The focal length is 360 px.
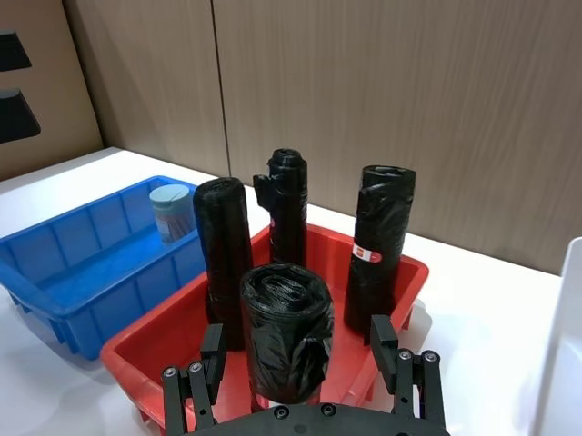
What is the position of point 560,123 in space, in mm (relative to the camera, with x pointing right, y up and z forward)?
(283, 99, 370)

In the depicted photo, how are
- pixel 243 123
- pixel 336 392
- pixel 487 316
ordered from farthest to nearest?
pixel 243 123 > pixel 487 316 > pixel 336 392

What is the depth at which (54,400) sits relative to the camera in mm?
302

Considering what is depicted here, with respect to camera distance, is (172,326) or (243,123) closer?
(172,326)

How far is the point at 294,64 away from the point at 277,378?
44.3 cm

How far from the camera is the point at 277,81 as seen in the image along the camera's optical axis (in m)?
0.54

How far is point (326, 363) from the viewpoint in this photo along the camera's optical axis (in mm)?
176

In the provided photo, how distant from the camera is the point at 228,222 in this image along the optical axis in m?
0.28

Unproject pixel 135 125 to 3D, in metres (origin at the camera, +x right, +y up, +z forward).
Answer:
(-0.331, 0.201, 0.769)

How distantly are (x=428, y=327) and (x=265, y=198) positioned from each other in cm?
21.5

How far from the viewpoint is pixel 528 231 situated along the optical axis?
1.422 feet

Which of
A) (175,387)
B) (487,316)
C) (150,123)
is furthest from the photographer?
(150,123)

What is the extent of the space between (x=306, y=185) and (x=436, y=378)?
245mm

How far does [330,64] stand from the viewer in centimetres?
48.0

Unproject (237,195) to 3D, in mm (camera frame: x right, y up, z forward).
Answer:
(-39, 17, 274)

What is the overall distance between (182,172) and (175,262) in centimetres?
38.5

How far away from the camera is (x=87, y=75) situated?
772 millimetres

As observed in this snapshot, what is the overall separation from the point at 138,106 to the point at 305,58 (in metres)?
0.41

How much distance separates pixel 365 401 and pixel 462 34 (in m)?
0.38

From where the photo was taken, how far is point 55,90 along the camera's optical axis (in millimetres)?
730

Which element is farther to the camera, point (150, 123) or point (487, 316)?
point (150, 123)

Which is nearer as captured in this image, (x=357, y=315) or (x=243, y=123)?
(x=357, y=315)

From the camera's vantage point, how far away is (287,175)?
0.34 meters
